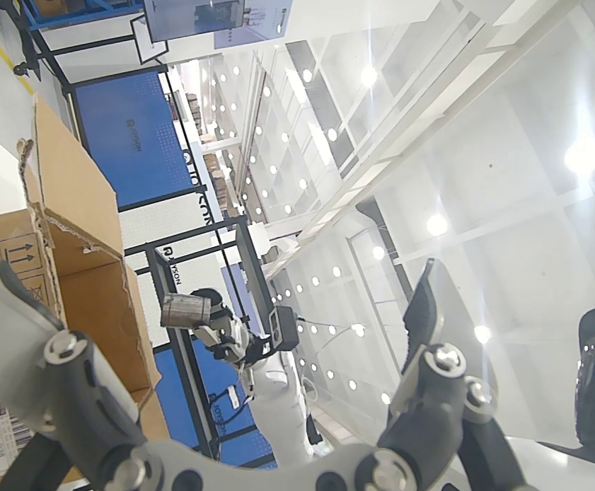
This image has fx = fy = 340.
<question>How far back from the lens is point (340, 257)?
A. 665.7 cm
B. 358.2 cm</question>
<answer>A</answer>
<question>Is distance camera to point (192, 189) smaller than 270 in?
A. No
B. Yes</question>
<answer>B</answer>
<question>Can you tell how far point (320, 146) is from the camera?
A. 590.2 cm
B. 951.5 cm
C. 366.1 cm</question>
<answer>A</answer>
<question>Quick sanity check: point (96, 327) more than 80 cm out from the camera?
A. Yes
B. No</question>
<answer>B</answer>
